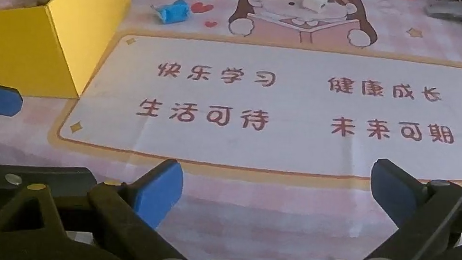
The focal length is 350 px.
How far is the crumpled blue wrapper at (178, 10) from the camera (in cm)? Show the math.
True size ≈ 4.5 cm
Opposite edges: (159, 18), (190, 7)
Size in the image = sqrt((190 - 159)^2 + (18 - 7)^2) = 33 px
Depth = focal length * true size / size in the image = 350 * 4.5 / 33 = 47.7 cm
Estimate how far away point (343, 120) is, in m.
0.35
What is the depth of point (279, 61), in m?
0.42
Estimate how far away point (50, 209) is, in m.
0.07
